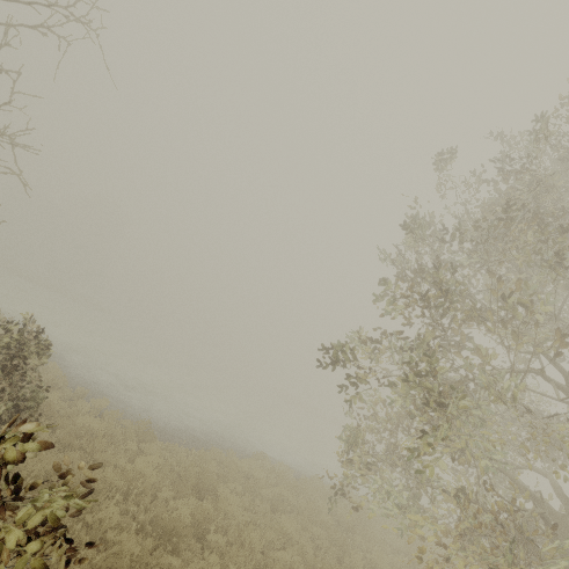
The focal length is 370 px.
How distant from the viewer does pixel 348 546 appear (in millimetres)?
10036

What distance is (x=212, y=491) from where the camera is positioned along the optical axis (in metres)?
10.2

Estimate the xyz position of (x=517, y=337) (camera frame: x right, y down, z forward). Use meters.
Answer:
(4.26, 0.96, 6.51)

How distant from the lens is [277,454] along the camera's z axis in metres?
19.7

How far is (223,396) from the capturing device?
111 feet

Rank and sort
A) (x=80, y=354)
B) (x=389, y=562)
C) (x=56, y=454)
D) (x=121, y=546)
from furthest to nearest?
(x=80, y=354) → (x=389, y=562) → (x=56, y=454) → (x=121, y=546)

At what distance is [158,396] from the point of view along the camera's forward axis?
1990 cm

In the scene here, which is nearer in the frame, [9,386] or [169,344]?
[9,386]

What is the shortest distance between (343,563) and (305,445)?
2028 cm

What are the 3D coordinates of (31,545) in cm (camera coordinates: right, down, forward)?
(-134, 139, 211)

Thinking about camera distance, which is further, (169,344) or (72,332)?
(169,344)

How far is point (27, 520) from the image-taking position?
2198 millimetres

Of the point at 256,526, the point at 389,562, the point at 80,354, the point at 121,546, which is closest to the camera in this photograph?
the point at 121,546

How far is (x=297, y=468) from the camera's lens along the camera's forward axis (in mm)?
18634

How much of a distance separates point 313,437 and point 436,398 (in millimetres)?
33106

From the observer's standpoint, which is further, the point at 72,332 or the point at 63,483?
the point at 72,332

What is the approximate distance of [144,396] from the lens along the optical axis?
1836 cm

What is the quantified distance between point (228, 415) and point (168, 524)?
747 inches

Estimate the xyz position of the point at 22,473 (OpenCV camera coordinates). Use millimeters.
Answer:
(-4359, 3154, 6607)

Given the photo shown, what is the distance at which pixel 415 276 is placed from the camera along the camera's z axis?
333 inches

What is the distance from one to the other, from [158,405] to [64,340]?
892 centimetres
